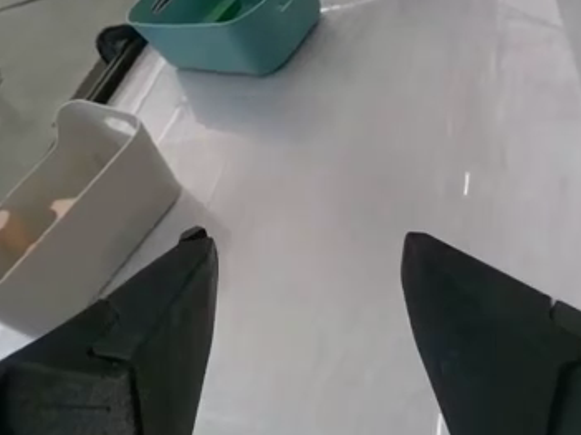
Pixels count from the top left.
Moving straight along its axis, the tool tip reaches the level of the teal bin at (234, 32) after 17.1 inches.
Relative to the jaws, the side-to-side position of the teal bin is 1.6 inches to the left.
